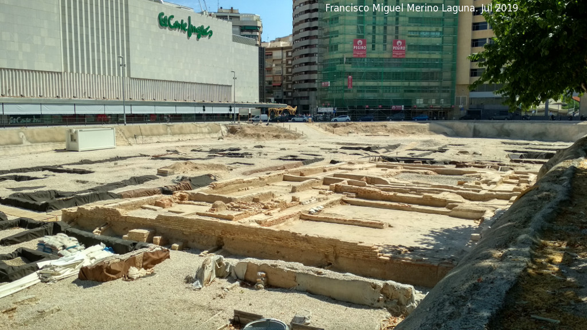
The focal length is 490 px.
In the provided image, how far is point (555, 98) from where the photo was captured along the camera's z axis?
12.2m

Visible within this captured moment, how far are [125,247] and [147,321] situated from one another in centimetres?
421

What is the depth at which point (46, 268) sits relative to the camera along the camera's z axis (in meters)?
10.4

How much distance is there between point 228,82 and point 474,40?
33243 mm

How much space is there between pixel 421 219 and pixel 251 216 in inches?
208

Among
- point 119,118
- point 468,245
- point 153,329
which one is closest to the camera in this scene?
point 153,329

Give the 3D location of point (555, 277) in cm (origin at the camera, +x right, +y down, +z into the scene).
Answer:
(292, 126, 548)

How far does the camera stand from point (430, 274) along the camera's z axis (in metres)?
9.97

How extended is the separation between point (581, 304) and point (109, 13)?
5043 cm

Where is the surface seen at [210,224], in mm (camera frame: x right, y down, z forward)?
(-2195, 1576, 12930)

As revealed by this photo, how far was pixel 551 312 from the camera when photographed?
4.62 meters

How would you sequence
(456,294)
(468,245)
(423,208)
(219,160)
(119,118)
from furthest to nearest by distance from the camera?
(119,118), (219,160), (423,208), (468,245), (456,294)

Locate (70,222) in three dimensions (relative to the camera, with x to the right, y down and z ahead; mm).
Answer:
(-6962, 1783, 15359)

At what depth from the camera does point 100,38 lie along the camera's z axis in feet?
155

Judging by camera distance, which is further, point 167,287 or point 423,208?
point 423,208

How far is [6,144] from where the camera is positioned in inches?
1284

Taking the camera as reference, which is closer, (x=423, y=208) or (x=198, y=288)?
(x=198, y=288)

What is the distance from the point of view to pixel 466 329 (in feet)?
13.6

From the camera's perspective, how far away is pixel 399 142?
4406 centimetres

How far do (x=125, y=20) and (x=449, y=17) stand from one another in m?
41.5

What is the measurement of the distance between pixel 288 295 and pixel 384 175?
15028 mm

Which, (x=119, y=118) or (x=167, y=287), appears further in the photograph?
(x=119, y=118)

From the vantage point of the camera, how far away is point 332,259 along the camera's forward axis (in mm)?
11312
